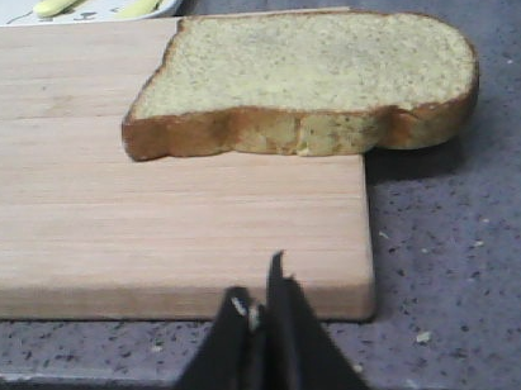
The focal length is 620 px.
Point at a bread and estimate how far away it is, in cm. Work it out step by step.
Location: (313, 81)
Edges: (143, 87), (478, 78)
Apparent size = sqrt((478 - 143)^2 + (87 - 78)^2) = 335 px
Physical size ≈ 13.8 cm
Distance from the camera = focal length * physical size / apparent size = 620 * 13.8 / 335 = 25.5 cm
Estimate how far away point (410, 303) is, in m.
0.19
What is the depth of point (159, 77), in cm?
27.4
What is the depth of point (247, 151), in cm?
24.8
